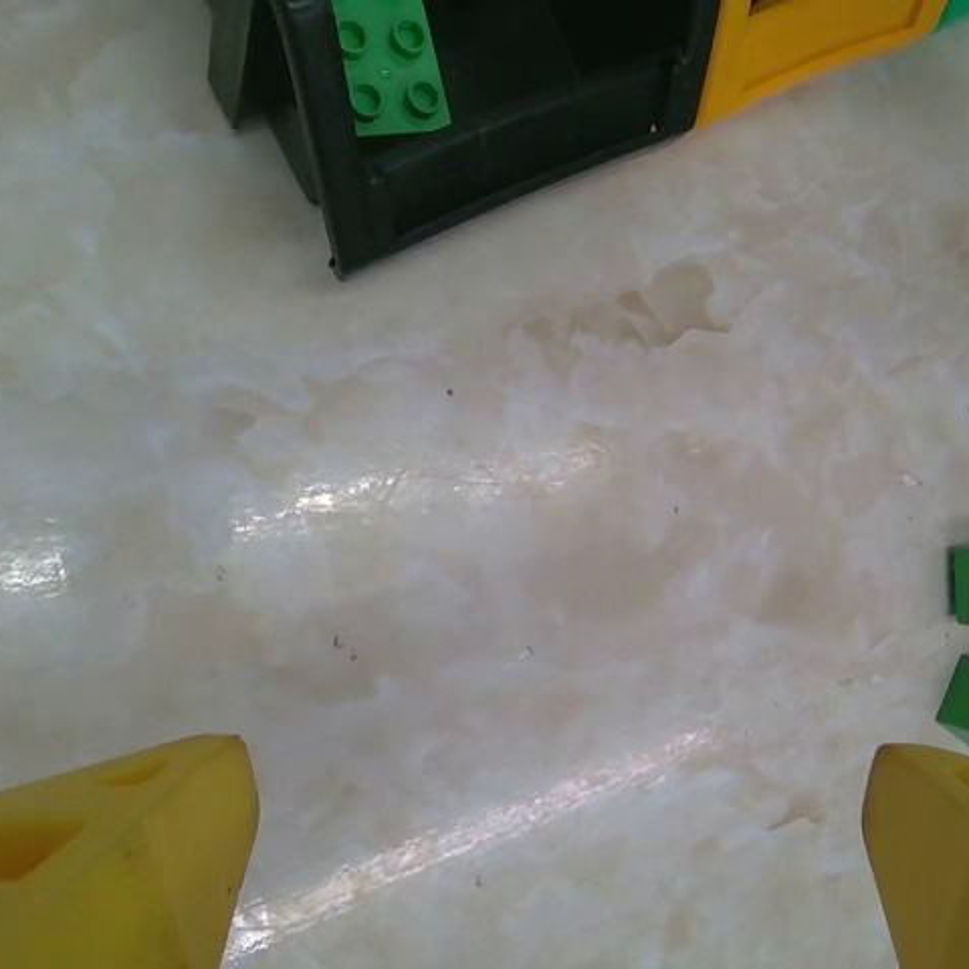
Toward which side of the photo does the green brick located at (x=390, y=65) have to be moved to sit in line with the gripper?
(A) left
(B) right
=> B
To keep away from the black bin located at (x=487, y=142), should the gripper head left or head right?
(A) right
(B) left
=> A
